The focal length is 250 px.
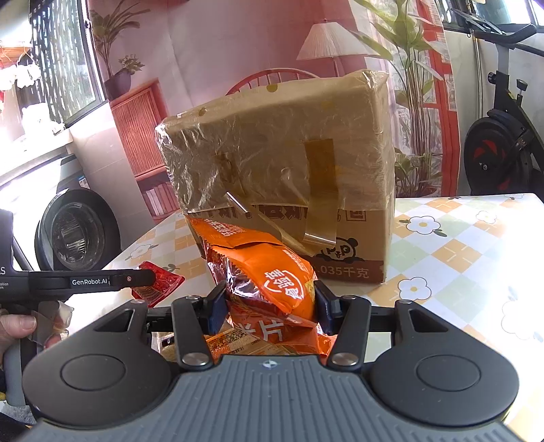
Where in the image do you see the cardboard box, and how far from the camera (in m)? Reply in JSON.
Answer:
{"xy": [288, 160], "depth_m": 0.239}

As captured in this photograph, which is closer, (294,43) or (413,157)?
(294,43)

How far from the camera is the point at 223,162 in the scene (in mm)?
275

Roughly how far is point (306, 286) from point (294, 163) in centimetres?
15.3

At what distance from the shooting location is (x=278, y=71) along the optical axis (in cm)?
66.0

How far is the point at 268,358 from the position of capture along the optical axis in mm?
57

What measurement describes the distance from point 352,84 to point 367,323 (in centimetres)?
18.3

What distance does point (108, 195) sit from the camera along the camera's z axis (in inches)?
45.52

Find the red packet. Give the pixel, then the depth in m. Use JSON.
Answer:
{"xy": [159, 284], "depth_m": 0.255}

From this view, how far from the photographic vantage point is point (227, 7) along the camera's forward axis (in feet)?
1.803

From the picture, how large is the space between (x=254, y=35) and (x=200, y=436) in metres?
0.827

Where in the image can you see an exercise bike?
[503,142]

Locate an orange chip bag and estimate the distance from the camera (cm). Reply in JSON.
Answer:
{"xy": [268, 268], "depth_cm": 11.8}

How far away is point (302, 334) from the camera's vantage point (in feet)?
0.357

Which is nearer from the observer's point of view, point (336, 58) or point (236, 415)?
point (236, 415)

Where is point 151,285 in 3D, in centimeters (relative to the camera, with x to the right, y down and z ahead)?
(-12.8, 6.6, 24.8)

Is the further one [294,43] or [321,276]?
[294,43]

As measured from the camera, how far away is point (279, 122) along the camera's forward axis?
22.2cm

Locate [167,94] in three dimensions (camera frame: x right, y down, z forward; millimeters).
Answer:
(-318, -399, 663)

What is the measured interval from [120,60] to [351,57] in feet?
2.432

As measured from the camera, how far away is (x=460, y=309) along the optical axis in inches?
7.75
